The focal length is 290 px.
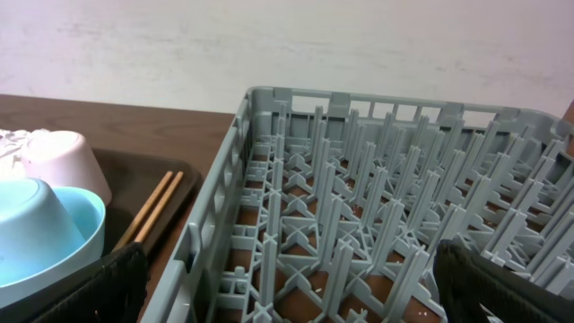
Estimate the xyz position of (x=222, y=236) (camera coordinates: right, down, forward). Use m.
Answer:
(-0.056, 0.070, 0.266)

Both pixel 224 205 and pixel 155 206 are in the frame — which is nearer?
pixel 224 205

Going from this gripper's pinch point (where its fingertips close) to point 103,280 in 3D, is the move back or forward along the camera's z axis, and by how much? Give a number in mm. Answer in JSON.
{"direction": "back", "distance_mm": 18}

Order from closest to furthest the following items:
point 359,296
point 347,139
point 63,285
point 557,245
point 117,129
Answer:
point 63,285, point 359,296, point 557,245, point 347,139, point 117,129

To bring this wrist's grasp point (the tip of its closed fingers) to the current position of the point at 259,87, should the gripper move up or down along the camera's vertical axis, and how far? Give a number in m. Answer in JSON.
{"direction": "up", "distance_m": 0.150}

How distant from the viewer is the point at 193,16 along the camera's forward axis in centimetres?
51.9

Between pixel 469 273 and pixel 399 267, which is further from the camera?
pixel 399 267

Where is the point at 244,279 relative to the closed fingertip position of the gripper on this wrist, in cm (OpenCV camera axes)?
(-3.6, 7.3, 16.8)

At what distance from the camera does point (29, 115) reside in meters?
0.544

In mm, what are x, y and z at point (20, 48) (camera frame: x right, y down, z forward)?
(-519, -220, 567)

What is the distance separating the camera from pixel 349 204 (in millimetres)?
367

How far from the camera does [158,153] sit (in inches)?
18.22

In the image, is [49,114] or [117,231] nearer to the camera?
[117,231]

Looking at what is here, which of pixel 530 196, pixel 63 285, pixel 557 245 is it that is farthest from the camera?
pixel 530 196

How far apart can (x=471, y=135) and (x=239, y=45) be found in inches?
17.08

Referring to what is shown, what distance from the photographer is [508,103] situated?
561 mm

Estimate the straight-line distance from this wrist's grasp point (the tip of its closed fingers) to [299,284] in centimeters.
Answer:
19.1

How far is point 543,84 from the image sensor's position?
537 mm

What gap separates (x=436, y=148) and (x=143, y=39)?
21.32 inches

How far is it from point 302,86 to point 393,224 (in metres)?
0.381

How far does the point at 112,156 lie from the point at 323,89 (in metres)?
0.384

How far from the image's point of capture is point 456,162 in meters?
0.354

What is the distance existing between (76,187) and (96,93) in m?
0.384

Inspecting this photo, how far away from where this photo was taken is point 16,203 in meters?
0.217

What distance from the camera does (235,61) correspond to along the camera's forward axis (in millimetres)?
554

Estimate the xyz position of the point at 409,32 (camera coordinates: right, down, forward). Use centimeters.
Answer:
(22.0, -22.5, 50.9)

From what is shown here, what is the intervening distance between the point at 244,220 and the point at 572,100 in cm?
65.5
